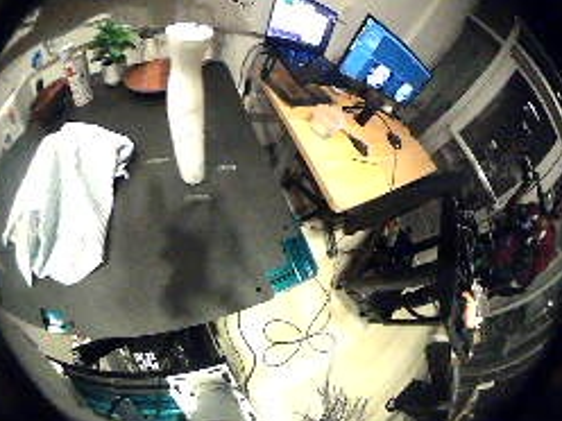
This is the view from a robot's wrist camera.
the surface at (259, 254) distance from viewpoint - 30.7 cm.
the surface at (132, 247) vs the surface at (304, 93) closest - The surface at (132, 247).
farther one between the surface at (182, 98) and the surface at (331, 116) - The surface at (331, 116).
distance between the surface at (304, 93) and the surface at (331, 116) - 22.9 cm.
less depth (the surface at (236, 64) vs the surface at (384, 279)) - The surface at (236, 64).
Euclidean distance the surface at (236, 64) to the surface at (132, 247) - 86.8 cm.
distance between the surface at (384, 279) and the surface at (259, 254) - 75.4 cm.
